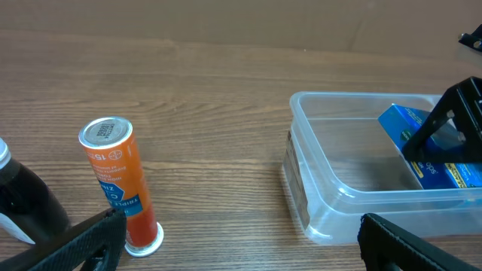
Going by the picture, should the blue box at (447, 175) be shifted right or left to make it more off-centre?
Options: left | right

right

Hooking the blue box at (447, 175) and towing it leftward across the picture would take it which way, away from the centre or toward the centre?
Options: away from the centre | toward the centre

toward the centre

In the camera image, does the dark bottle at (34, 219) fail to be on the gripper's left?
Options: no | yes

no

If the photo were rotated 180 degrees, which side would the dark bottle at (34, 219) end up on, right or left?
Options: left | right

right

